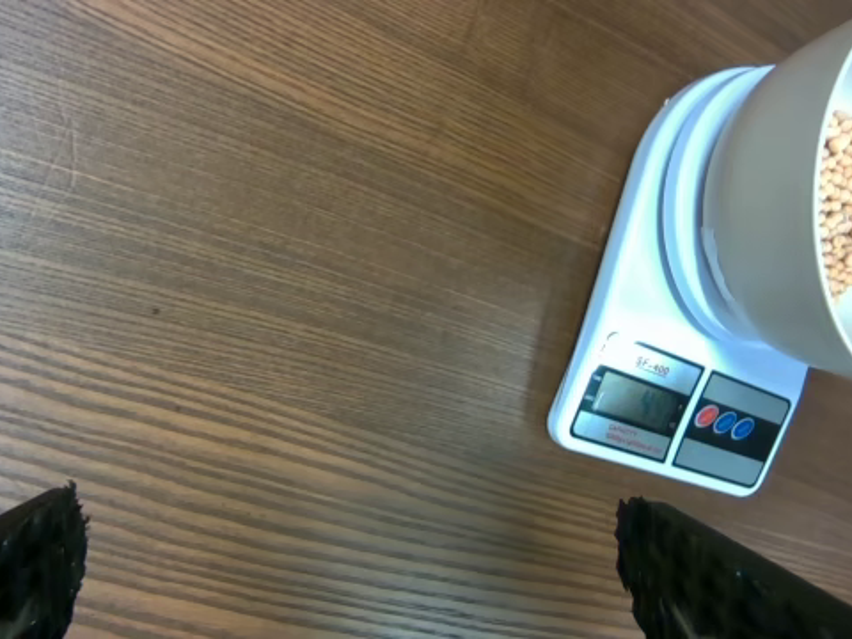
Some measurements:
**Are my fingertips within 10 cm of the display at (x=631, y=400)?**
no

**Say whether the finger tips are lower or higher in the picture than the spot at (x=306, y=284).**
lower

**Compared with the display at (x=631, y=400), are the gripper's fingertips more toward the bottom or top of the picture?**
bottom

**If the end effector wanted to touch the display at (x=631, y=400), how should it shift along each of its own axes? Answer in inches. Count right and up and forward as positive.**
(5.3, -3.5, 6.7)

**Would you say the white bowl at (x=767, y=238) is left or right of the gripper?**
right

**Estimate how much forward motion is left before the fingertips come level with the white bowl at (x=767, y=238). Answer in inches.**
5.7

